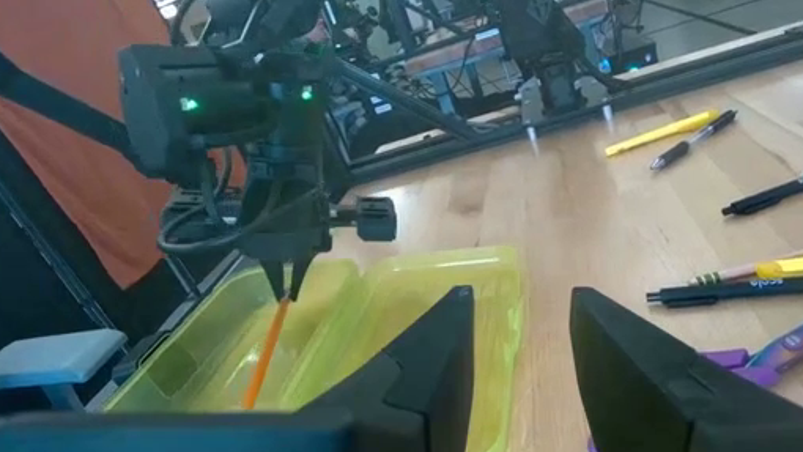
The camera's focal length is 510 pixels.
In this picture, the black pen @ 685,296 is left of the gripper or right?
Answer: Right.
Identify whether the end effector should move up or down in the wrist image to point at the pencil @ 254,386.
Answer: Down.
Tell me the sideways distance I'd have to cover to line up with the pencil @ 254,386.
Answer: Left by 18.5 centimeters.
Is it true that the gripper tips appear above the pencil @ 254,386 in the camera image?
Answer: Yes.
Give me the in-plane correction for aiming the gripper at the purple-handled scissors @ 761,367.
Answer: Right by 13.8 centimeters, down by 10.8 centimeters.
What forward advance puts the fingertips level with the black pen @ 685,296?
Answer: About 20.4 centimeters.
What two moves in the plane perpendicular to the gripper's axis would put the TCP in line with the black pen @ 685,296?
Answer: Right by 12.6 centimeters, down by 10.6 centimeters.
